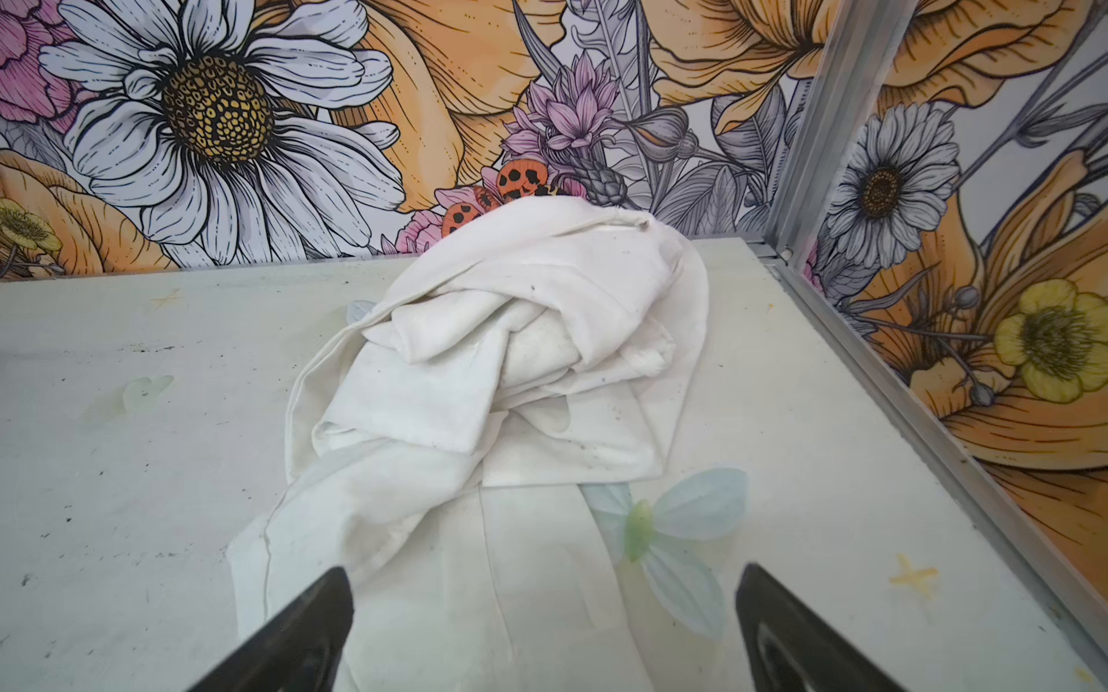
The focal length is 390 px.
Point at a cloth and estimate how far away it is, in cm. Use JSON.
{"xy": [505, 383], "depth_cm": 18.4}
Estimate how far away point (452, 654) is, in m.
0.160
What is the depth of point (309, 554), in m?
0.150
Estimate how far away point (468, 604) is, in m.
0.172
